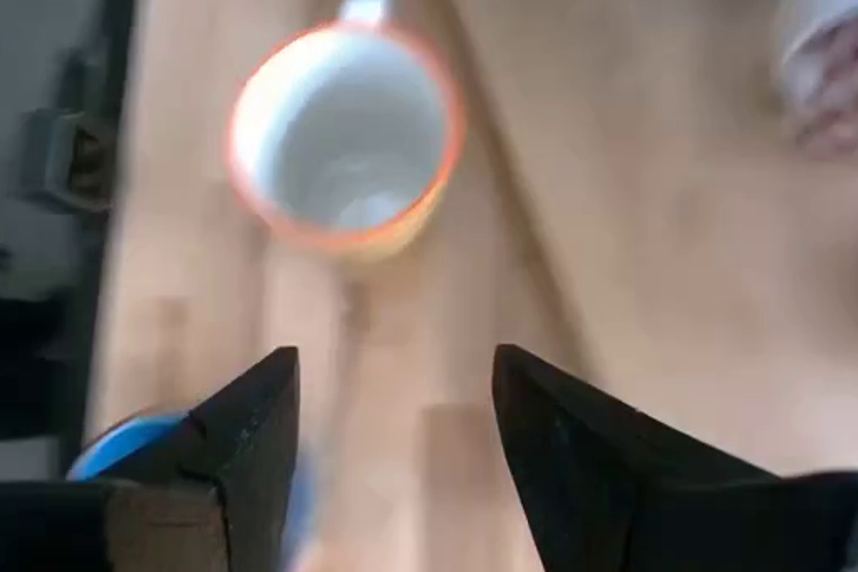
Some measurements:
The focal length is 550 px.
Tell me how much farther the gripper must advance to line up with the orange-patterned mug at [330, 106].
134 millimetres
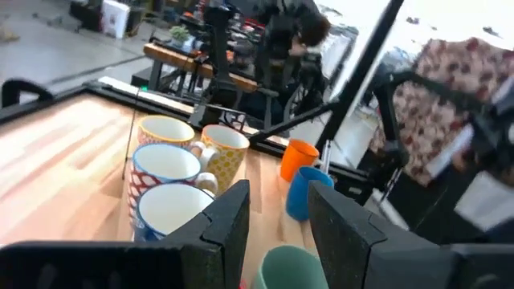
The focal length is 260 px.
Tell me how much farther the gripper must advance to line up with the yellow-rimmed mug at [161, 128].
301 millimetres
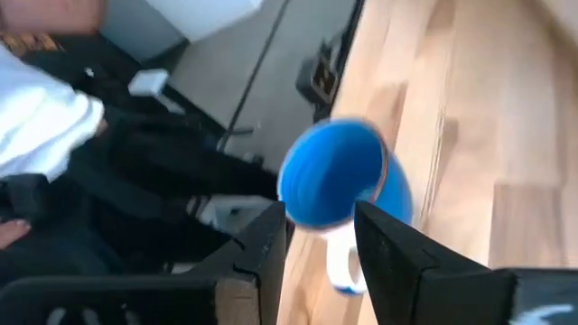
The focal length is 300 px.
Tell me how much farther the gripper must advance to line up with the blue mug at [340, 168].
146 millimetres
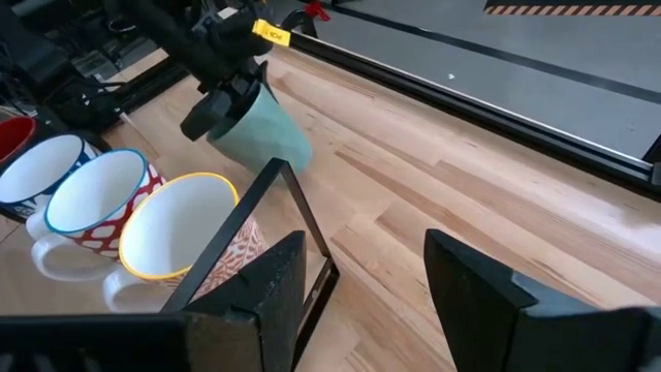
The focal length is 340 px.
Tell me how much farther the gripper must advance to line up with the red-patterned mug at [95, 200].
153 millimetres
